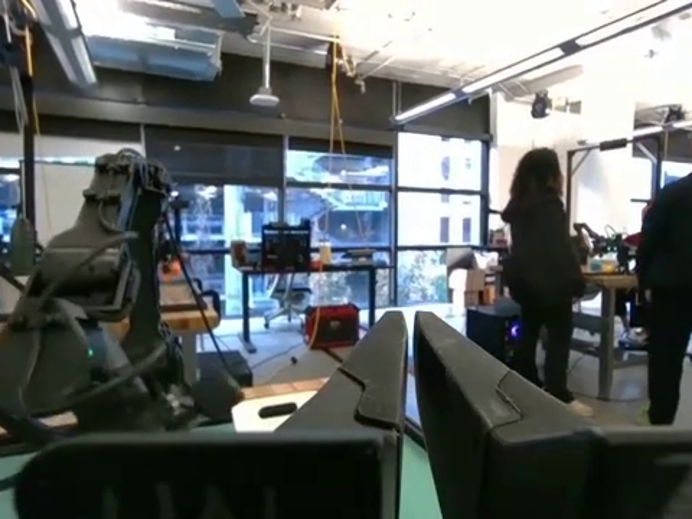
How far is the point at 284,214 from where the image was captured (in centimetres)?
498.6

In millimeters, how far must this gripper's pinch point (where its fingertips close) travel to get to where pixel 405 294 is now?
5249

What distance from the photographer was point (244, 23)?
364.8 cm

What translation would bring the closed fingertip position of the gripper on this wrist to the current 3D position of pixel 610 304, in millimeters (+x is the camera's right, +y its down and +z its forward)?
(1862, 305, 3148)

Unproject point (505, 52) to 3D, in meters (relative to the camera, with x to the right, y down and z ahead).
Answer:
(1.549, -2.009, 4.510)

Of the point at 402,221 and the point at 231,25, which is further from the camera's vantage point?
the point at 402,221

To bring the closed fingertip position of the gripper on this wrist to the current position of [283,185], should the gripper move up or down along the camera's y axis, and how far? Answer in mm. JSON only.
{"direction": "up", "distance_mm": 787}

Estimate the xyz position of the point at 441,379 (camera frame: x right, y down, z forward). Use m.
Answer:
(0.016, 0.020, 0.078)

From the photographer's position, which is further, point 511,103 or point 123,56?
point 511,103

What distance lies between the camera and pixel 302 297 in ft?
16.029

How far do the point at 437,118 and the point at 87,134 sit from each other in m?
3.578

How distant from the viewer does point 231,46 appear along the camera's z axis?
468.8cm

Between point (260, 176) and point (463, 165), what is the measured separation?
2.322 metres

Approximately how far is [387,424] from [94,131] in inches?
204.42

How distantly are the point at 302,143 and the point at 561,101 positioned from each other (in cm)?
293.9

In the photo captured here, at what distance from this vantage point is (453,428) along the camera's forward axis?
0.072 meters

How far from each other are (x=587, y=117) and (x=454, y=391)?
5.516 meters

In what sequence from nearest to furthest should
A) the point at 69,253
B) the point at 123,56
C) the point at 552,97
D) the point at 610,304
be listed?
the point at 69,253 → the point at 610,304 → the point at 123,56 → the point at 552,97

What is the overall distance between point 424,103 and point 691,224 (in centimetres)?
369.0

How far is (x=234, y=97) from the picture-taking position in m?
4.792

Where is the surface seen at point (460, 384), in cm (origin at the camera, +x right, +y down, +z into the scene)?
(1.7, 1.9, 7.1)

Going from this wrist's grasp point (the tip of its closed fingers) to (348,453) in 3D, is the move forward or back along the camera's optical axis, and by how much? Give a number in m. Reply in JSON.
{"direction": "back", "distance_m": 0.073}

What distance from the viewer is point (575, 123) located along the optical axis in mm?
5097

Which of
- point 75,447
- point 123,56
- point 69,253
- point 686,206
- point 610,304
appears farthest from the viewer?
point 123,56

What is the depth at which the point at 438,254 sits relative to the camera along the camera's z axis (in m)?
5.396

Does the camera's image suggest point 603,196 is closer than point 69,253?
No

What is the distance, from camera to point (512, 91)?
523.8cm
